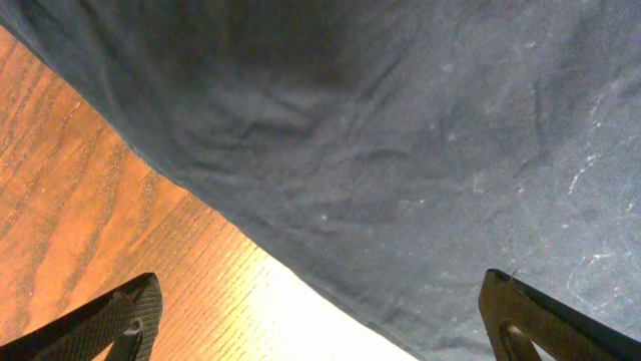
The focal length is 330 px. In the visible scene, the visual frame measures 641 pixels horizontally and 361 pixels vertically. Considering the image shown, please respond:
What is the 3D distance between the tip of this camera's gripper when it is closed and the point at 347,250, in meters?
0.103

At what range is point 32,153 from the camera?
18.1 cm

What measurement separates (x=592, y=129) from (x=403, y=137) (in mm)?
106

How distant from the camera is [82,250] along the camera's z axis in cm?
19.5

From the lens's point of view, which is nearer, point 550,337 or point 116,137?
point 550,337

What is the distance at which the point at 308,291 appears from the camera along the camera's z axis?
20.4 cm

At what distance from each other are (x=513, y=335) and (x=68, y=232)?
0.227 metres

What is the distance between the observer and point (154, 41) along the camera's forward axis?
0.548 feet

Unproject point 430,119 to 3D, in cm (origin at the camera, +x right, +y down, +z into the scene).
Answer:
(6.2, -3.3, 17.8)

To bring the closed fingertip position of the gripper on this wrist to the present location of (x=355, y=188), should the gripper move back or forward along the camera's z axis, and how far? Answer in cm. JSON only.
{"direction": "forward", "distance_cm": 9.2}

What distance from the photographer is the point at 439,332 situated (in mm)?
211

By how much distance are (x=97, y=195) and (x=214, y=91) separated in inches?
3.66

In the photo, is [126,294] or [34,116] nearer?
[126,294]

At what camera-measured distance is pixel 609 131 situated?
179mm

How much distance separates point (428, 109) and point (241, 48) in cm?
10.4

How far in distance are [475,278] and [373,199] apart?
0.276ft

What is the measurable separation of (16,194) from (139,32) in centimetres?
12.0

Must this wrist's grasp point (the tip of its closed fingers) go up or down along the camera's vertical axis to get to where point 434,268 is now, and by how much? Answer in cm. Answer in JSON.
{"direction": "down", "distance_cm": 2.0}

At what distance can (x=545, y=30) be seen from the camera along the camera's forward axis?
0.166 meters

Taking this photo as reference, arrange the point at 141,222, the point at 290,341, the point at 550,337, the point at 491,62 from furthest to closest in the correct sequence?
1. the point at 290,341
2. the point at 141,222
3. the point at 491,62
4. the point at 550,337

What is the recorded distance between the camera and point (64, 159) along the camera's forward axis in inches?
7.17

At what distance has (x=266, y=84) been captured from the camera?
6.79 inches

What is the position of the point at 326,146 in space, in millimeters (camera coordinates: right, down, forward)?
(5, -18, 181)

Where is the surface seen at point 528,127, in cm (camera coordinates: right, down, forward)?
(11.7, -2.8, 17.9)

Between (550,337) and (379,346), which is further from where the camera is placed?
(379,346)

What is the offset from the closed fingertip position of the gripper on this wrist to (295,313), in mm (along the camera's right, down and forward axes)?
(-14, 51, 113)

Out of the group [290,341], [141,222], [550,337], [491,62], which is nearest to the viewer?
[550,337]
